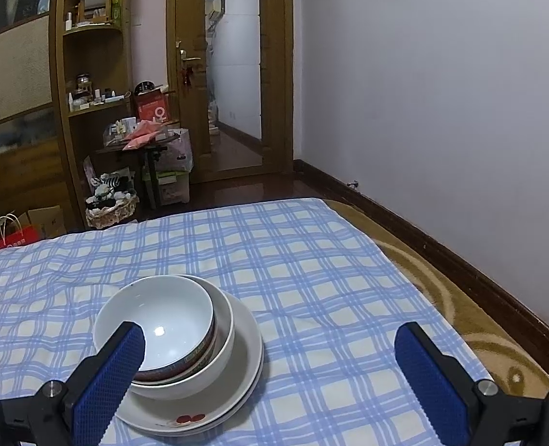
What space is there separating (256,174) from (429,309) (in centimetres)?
206.4

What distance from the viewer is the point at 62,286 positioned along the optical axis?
39.3 cm

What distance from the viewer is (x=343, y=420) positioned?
0.743ft

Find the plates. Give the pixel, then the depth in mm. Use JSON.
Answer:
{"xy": [240, 367], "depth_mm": 263}

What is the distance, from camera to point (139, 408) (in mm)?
225

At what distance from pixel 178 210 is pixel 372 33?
1.490 m

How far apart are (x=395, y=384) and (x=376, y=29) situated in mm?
1573

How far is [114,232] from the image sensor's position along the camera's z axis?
569 mm

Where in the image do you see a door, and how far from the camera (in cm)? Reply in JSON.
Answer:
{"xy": [231, 72], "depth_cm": 198.6}

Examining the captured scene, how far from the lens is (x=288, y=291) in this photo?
1.313 feet

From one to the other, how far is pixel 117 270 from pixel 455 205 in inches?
46.90

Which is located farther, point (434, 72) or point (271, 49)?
point (271, 49)

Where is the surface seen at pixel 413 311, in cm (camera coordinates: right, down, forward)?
(19.2, 12.0, 36.6)

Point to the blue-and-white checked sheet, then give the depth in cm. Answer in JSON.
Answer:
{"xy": [319, 266], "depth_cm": 45.1}

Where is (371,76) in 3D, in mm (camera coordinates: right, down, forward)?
(510, -781, 1387)

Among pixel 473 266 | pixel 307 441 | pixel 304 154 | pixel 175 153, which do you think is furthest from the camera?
pixel 304 154

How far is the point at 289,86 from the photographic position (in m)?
2.097

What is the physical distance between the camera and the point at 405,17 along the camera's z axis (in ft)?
3.404

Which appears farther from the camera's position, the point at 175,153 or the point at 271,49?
the point at 271,49

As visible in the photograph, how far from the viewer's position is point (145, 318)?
26.1cm

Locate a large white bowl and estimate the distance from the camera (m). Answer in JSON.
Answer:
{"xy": [222, 334], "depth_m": 0.251}

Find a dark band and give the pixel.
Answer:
(195,358)
